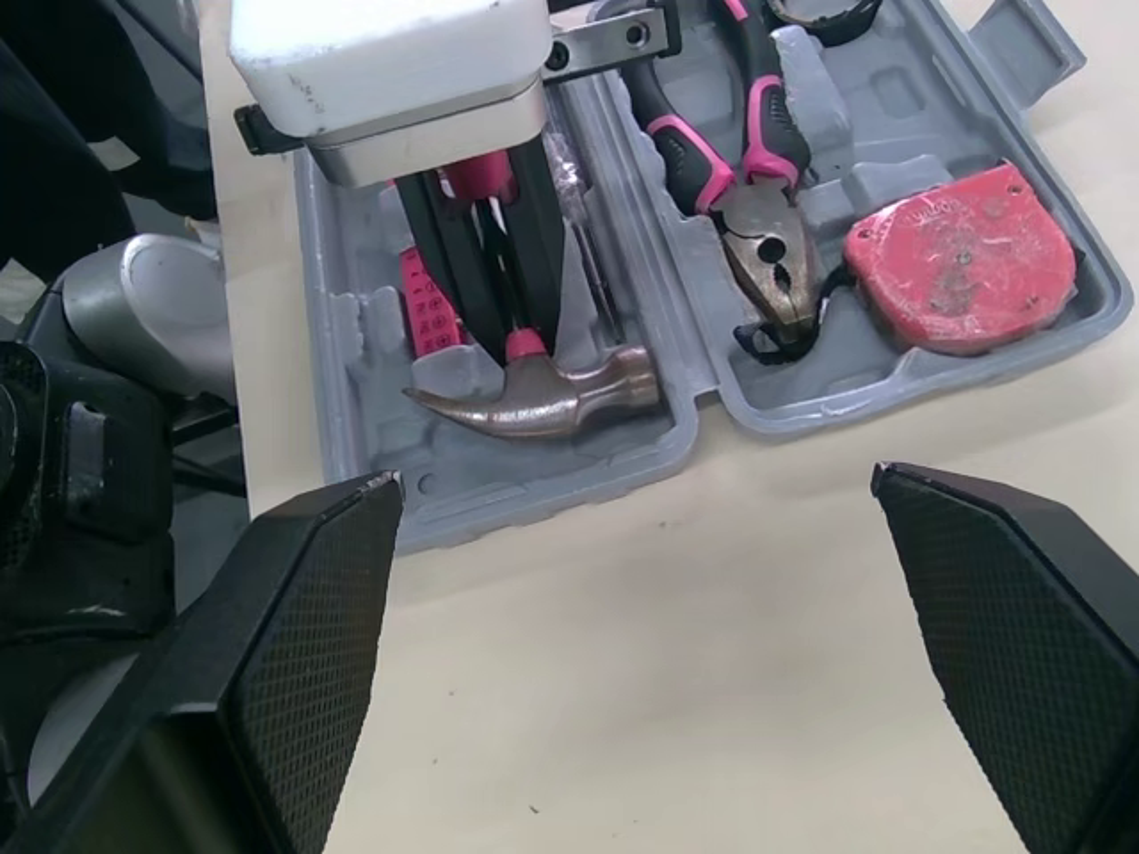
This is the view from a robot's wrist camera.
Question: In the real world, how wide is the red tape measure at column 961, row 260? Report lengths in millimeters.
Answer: 57 mm.

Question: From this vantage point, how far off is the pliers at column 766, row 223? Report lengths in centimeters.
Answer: 22.9 cm.

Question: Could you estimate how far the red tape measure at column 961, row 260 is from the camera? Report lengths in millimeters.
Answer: 207 mm.

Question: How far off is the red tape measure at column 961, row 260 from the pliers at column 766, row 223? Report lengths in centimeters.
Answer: 6.0 cm.

